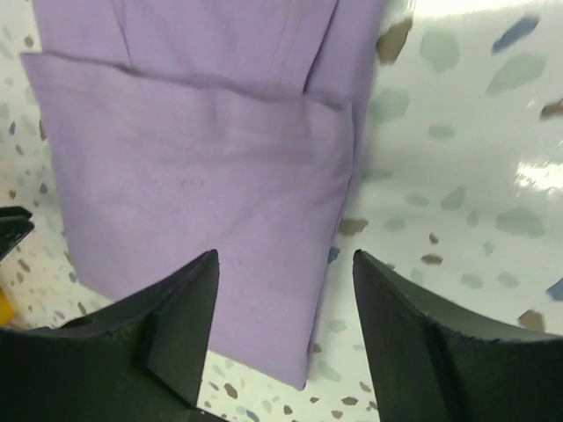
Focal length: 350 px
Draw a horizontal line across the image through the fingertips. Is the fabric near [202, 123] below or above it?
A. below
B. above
B
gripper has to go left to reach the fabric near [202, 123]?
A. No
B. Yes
B
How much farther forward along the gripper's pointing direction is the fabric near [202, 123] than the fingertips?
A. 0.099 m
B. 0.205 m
A
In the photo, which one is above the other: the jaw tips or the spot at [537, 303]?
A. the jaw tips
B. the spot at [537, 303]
A
